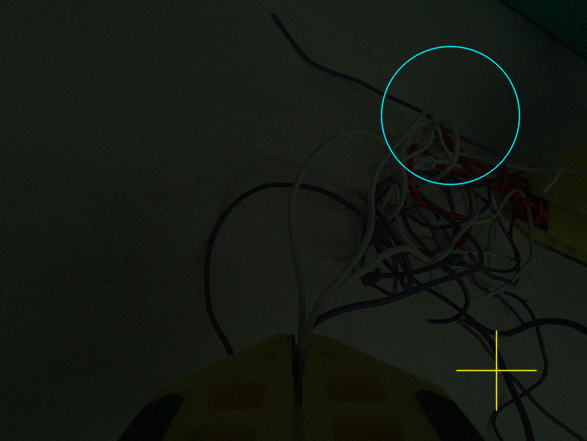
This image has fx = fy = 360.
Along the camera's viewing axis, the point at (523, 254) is two hundred twenty-five millimetres out.
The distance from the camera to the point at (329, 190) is one hundred sixty-four millimetres.
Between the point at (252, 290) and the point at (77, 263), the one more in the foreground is the point at (77, 263).
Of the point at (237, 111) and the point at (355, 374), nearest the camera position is the point at (355, 374).
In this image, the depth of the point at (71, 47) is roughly one hundred twenty-three millimetres.
